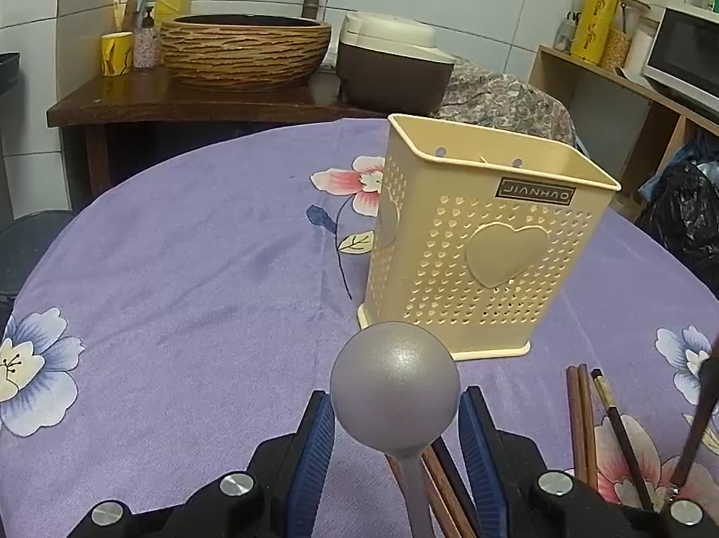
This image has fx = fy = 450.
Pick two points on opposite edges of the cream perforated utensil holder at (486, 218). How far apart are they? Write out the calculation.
Actual span ≈ 16.6 cm
Opposite edges: (470, 359), (507, 132)
Span in the image = √((507 - 470)² + (359 - 132)²) = 230 px
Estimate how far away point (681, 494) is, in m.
0.25
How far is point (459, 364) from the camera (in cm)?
32.1
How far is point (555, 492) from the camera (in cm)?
7.3
